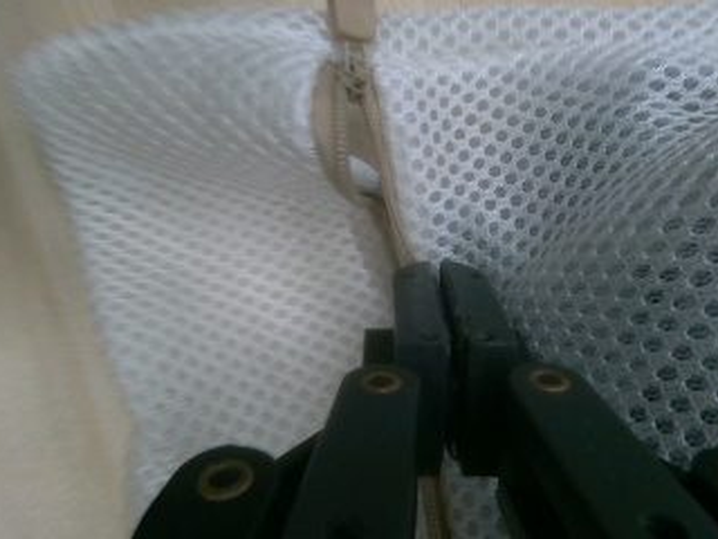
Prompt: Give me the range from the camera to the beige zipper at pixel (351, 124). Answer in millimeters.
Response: 99mm.

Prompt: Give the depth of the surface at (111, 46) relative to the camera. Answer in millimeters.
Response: 95mm.

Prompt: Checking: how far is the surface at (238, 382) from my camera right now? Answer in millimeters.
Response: 97mm.

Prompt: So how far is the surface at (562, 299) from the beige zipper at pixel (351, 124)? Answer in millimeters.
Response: 53mm.

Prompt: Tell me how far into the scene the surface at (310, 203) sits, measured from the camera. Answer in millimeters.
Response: 103mm.

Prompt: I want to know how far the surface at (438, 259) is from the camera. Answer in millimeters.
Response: 98mm.

